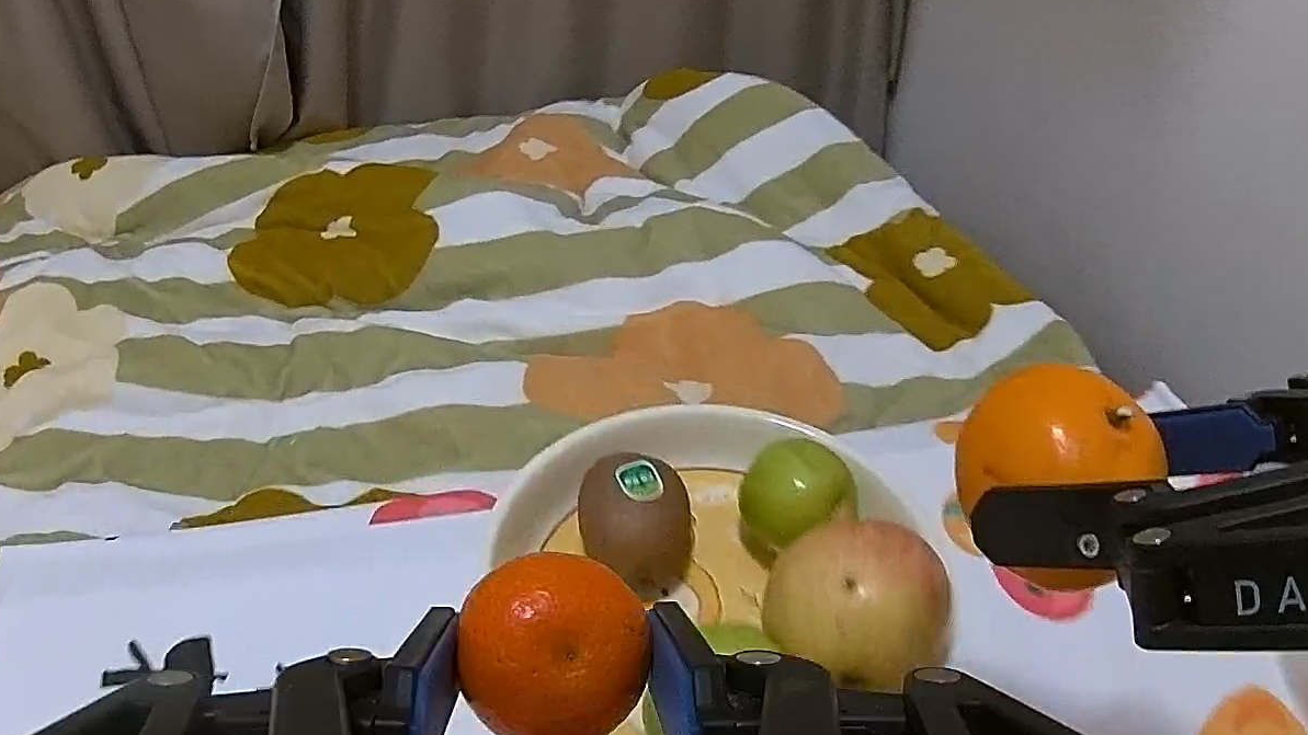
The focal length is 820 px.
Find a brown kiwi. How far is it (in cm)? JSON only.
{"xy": [632, 508], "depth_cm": 33.6}
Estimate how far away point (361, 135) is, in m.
1.177
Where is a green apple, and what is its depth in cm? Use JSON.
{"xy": [796, 483], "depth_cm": 33.5}
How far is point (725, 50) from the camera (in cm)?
128.5
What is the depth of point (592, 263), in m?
0.829
